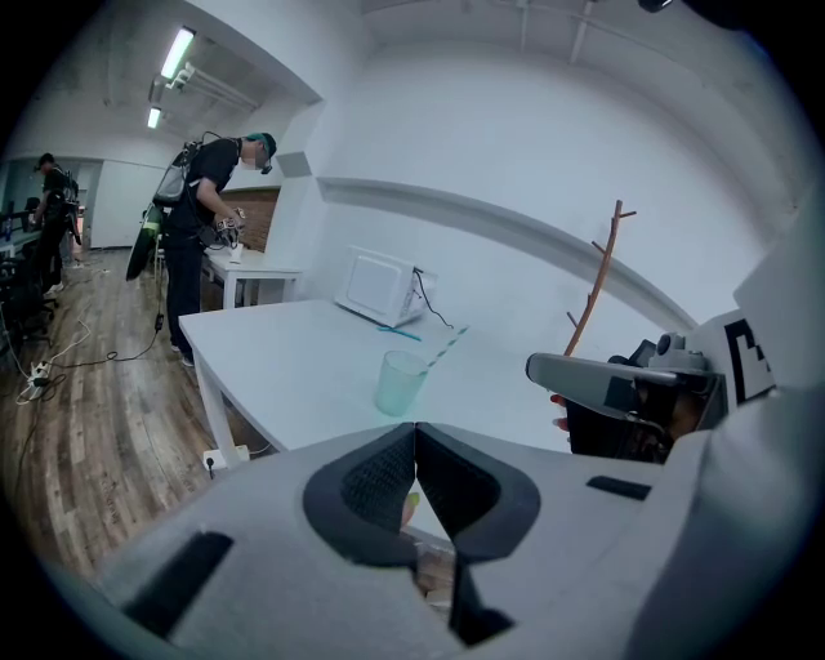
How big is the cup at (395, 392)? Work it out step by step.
Real size: about 11.5 cm
Endpoints: (388, 416), (409, 352)
Apparent size = sqrt((409 - 388)^2 + (416 - 352)^2) = 67 px
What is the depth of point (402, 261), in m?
0.641
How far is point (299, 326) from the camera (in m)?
0.498
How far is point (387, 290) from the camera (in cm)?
67.1
